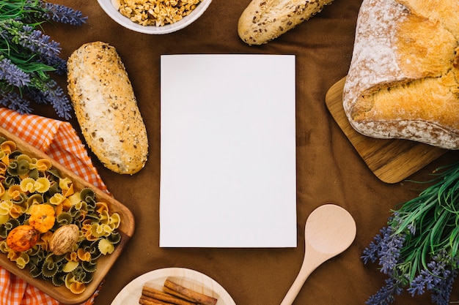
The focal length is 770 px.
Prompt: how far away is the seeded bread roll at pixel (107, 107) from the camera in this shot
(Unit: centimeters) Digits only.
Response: 83.9

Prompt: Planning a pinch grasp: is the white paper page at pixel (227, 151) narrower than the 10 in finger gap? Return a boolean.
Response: true

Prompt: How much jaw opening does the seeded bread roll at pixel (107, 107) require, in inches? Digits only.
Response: 2.7

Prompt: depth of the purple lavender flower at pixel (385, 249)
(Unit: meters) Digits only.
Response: 0.818

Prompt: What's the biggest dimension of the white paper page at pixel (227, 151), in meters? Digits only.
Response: 0.218

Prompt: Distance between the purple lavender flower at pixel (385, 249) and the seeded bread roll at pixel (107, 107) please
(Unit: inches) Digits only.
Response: 13.2

